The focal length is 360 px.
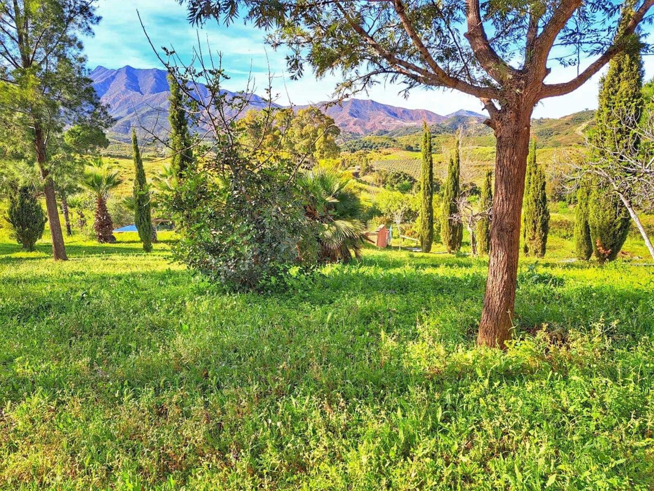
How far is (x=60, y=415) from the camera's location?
108 inches

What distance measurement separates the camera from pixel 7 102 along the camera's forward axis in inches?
381

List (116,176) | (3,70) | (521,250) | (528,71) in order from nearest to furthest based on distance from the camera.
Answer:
(528,71), (3,70), (521,250), (116,176)

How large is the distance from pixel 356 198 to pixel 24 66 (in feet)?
36.6

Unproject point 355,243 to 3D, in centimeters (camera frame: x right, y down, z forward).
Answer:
(72, -5, 912)

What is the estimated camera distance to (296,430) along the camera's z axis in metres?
2.51

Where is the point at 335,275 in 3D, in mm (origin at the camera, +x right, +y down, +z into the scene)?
(153, 571, 6926)

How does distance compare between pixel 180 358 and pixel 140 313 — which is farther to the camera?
pixel 140 313

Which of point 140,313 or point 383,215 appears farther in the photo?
point 383,215

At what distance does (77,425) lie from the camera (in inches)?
102

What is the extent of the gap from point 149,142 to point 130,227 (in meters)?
30.1

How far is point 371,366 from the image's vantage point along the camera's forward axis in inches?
128

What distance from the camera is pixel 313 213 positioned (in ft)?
26.9

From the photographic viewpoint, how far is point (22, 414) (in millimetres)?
2727

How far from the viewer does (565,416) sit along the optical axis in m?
2.45

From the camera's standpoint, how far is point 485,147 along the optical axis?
57062 mm

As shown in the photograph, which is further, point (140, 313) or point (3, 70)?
point (3, 70)

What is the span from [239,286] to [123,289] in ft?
7.11

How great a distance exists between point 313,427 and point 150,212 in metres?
18.9

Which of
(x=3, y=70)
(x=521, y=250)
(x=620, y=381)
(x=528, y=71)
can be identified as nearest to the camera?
(x=620, y=381)

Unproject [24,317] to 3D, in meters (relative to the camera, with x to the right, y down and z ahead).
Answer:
(-4.17, 1.00, 4.97)

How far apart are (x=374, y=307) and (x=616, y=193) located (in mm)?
7220

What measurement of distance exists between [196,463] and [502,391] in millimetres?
2227
